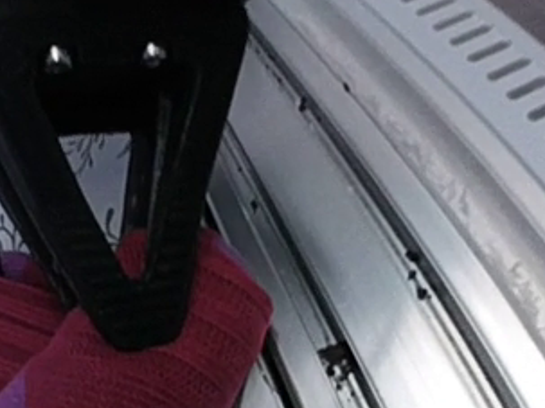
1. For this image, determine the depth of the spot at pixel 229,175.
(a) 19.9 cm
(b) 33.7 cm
a
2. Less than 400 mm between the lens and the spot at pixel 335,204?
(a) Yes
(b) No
a
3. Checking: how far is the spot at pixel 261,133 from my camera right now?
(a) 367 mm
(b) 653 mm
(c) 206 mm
c
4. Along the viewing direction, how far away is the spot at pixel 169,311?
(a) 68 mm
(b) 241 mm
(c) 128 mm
c
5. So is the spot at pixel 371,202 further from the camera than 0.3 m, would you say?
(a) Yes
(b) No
b
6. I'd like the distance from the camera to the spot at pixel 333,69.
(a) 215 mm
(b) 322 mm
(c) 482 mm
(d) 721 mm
a
